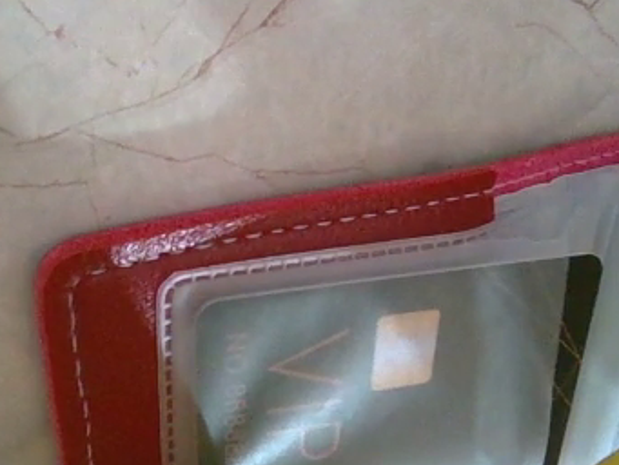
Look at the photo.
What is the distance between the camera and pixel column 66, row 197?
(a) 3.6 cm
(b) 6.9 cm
b
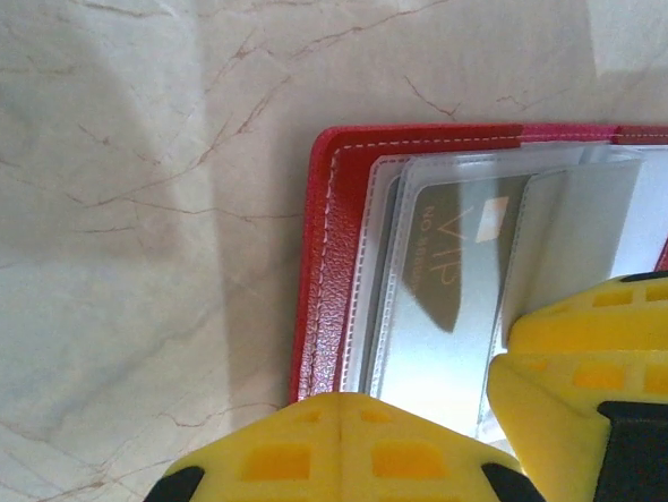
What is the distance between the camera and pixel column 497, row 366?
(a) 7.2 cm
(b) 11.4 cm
b
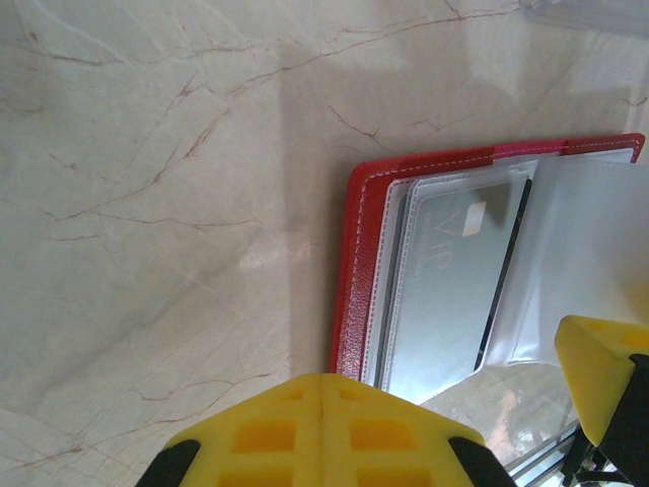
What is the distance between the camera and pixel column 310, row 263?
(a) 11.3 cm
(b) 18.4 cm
a
